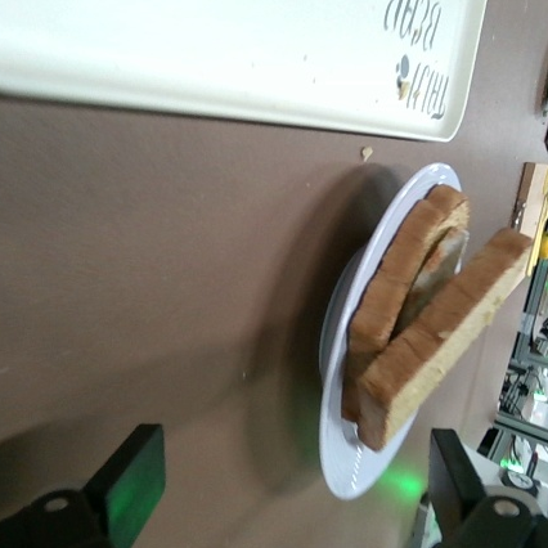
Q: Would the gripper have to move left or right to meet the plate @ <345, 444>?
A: Going by the photo, right.
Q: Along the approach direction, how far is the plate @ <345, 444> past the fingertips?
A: Looks like 12.1 centimetres.
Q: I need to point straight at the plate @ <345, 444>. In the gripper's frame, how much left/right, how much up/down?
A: Move 1.9 centimetres right and 5.0 centimetres down.
